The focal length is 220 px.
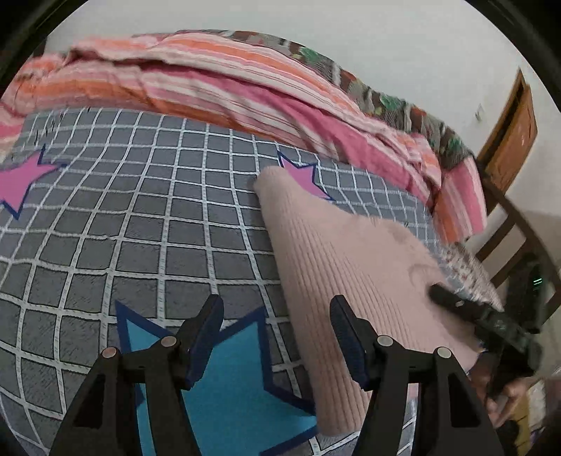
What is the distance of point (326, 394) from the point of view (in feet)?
0.324

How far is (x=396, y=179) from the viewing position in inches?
18.61

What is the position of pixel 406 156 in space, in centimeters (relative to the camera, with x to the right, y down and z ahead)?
(33.5, -22.8, 45.5)

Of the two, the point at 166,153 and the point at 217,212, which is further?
the point at 166,153

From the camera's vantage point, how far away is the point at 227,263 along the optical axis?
0.189 metres

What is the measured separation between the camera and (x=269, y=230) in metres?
0.224

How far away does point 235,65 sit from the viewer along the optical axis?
0.929 feet

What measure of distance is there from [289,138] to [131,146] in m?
0.291

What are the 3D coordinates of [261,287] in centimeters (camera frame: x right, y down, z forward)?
(-1.4, 3.7, 18.4)

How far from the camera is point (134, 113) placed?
0.256 meters

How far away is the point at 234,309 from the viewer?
0.158 m

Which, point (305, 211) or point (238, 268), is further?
point (305, 211)

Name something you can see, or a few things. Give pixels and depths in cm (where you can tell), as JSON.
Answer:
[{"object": "grey checked blanket", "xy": [140, 228], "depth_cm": 17.2}, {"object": "wooden chair", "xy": [508, 228]}, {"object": "pink ribbed garment", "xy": [350, 263], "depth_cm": 16.7}, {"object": "brown door", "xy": [512, 140]}]

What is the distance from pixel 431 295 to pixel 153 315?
24.2cm

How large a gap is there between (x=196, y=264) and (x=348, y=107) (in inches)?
18.26

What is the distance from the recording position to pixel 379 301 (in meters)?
0.140

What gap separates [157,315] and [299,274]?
0.109 metres

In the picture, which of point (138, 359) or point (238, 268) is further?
point (238, 268)
